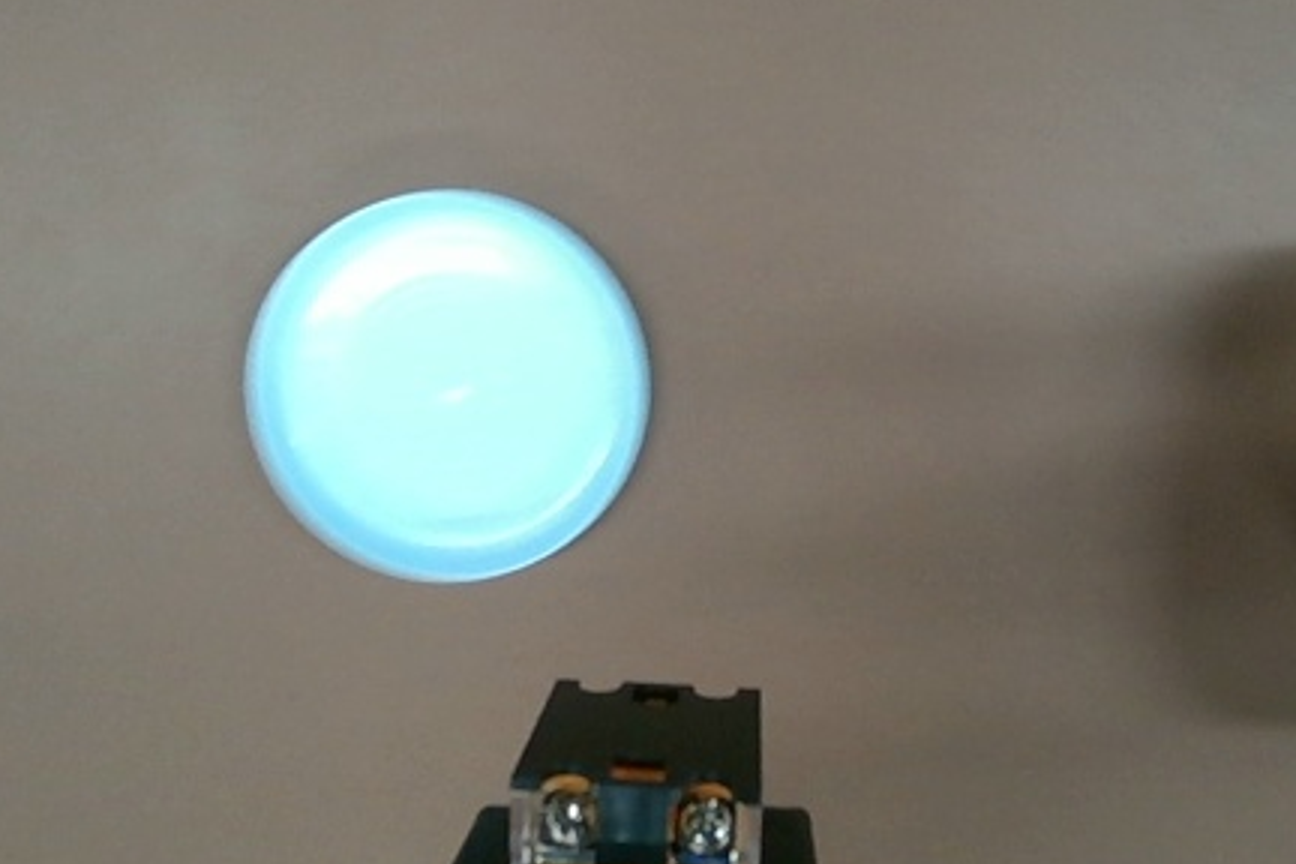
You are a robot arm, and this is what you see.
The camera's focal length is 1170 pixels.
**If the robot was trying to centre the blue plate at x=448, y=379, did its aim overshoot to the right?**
yes

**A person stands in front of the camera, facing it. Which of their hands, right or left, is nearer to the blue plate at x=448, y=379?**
right

